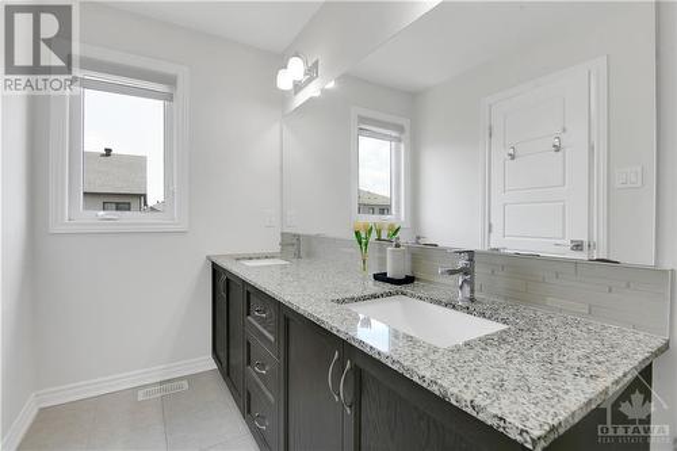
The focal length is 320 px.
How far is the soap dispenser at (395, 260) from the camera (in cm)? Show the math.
Edges: (396, 237), (396, 279)
Physical size ~ 19.4 cm
Size in the image = 279 - 237 = 42 px
Depth = focal length * physical size / size in the image = 320 * 19.4 / 42 = 147.8 cm
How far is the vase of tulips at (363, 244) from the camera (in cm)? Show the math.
Edges: (363, 221), (363, 271)
Physical size ~ 27.1 cm
Size in the image = 271 - 221 = 50 px
Depth = focal length * physical size / size in the image = 320 * 27.1 / 50 = 173.4 cm
